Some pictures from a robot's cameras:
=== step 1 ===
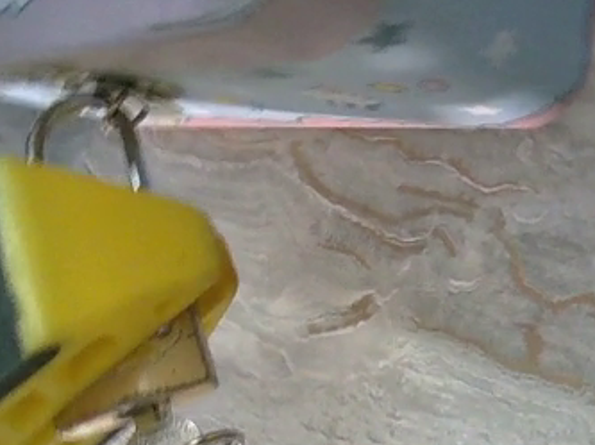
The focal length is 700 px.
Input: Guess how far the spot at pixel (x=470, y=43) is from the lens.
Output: Its depth is about 4.2 inches.
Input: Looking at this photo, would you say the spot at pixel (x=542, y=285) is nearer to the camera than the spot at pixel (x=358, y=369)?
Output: yep
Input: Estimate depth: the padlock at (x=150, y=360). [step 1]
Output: About 5.3 inches.
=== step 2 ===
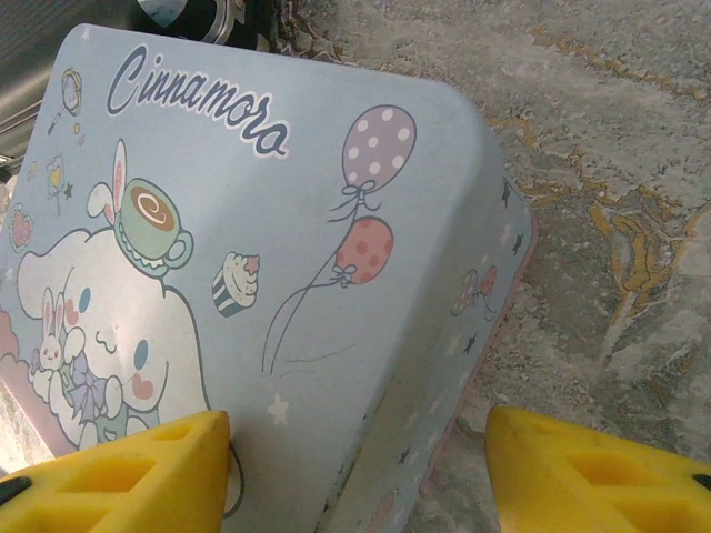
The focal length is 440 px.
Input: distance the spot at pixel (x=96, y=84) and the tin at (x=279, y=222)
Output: Just about 3.9 inches.
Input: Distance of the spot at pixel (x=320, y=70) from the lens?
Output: Close to 3.7 inches.
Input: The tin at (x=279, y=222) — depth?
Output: 3.6 inches.
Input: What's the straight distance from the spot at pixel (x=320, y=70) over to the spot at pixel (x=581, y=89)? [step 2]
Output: It comes to 3.5 inches.
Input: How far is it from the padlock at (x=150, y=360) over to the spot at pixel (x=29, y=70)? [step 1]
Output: Somewhere around 2.3 inches.
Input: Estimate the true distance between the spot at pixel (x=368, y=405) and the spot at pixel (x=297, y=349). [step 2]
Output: roughly 0.7 inches
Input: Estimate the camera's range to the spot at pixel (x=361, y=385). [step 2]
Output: About 3.1 inches.
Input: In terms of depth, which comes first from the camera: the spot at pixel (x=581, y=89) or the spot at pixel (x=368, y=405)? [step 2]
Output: Going with the spot at pixel (x=368, y=405).
